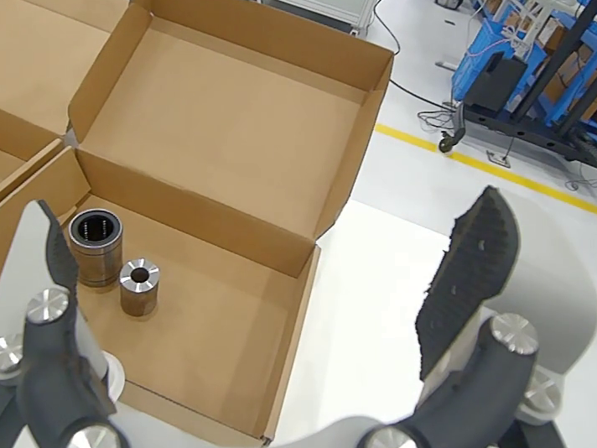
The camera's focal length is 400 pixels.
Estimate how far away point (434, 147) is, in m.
2.02
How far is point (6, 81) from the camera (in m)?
0.53
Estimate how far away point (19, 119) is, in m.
0.50
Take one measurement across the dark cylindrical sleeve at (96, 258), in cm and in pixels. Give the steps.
Real size ≈ 8.5 cm
Edge pixels: (95, 208), (97, 288)
Size in pixels = √((97 − 95)² + (288 − 208)²) = 80 px
